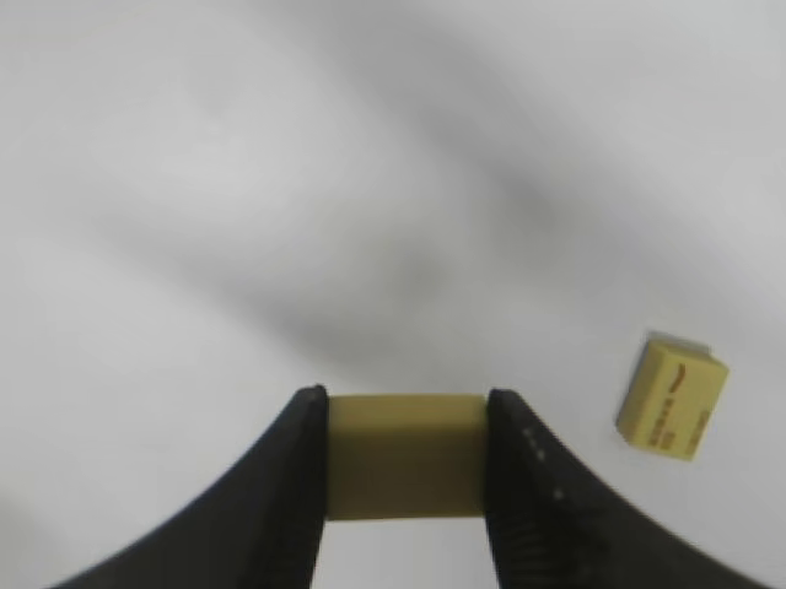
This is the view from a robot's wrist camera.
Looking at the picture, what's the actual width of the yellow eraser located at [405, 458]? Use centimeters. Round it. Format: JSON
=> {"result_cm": 3}
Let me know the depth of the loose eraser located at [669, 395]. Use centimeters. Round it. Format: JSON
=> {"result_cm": 18}
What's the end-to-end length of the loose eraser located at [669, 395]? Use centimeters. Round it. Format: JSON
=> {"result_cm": 4}
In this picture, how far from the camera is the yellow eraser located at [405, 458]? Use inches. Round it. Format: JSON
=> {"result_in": 4}
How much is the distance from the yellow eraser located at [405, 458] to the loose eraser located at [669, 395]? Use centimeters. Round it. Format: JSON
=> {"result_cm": 11}
